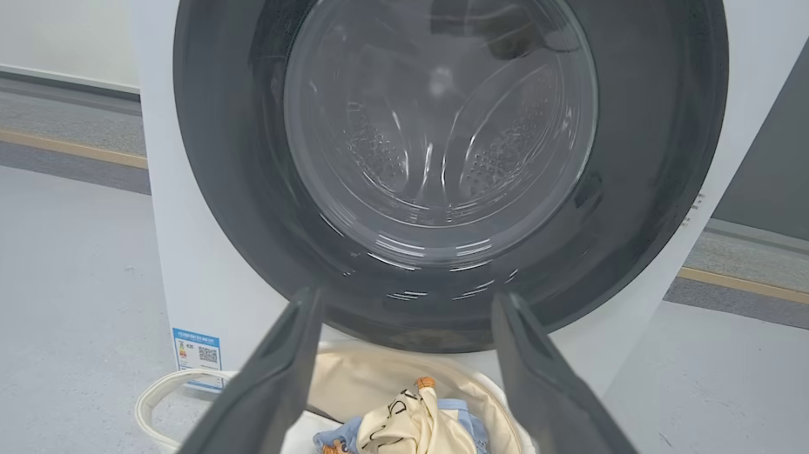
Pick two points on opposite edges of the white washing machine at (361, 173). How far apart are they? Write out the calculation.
Actual size ~ 62.6 cm
Opposite edges: (150, 173), (733, 173)
Apparent size = 733 - 150 = 583 px
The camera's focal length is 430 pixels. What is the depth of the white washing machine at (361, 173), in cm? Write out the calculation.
Distance = focal length * actual size / apparent size = 430 * 62.6 / 583 = 46.2 cm
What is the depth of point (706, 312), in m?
1.221
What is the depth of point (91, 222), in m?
1.060
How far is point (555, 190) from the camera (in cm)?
44.5
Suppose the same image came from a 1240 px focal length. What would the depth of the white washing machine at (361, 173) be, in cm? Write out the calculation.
Distance = focal length * actual size / apparent size = 1240 * 62.6 / 583 = 133.1 cm
